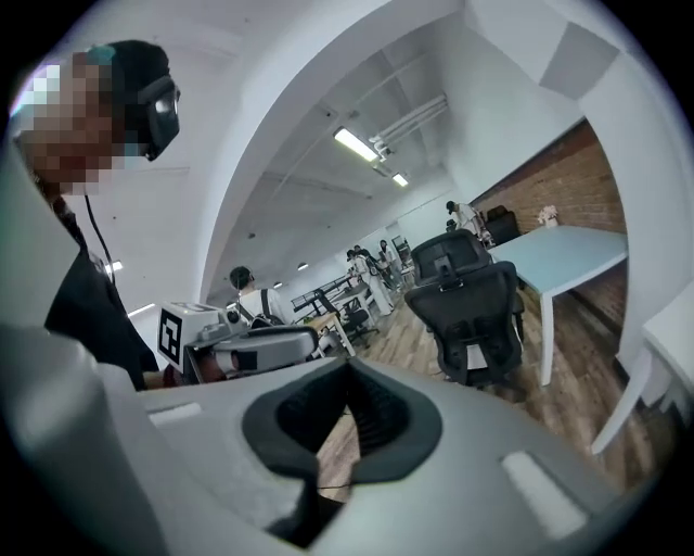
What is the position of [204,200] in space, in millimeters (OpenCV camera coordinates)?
(-1539, -832, 1348)

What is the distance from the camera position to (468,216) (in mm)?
2662

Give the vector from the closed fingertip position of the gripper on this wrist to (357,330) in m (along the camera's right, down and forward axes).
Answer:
(0.218, 0.933, 2.784)

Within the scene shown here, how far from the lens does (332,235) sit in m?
6.351

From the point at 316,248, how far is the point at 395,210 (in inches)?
144.46

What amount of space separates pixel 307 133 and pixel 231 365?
322.3 centimetres

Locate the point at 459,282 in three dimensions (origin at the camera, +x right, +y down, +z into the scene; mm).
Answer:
(471, 25, 598)

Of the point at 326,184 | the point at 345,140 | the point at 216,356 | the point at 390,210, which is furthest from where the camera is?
the point at 390,210

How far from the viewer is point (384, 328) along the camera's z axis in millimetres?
3025

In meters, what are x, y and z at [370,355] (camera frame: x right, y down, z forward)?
(0.371, 1.193, 2.310)

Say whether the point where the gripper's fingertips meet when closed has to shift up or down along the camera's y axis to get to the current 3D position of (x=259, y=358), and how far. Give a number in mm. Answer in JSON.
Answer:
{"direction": "down", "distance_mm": 34}

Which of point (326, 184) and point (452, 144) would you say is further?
point (326, 184)

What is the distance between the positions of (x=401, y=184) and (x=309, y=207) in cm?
316.7

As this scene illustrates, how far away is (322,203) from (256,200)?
227.0 cm

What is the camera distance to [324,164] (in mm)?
3272

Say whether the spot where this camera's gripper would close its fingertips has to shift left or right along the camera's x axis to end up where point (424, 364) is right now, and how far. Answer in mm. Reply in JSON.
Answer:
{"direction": "right", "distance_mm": 909}

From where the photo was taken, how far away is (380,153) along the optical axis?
253.6 centimetres

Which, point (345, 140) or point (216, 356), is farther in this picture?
point (345, 140)

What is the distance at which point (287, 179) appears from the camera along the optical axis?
10.149 ft

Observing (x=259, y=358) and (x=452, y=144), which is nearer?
(x=259, y=358)

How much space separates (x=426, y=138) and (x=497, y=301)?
4577mm

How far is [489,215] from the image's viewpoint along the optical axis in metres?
2.165

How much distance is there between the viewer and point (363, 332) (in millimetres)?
2845

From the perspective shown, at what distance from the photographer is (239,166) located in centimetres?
88.4

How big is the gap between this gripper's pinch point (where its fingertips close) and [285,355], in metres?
0.078

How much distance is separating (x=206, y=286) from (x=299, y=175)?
3.113 meters

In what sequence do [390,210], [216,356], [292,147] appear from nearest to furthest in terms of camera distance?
[216,356], [292,147], [390,210]
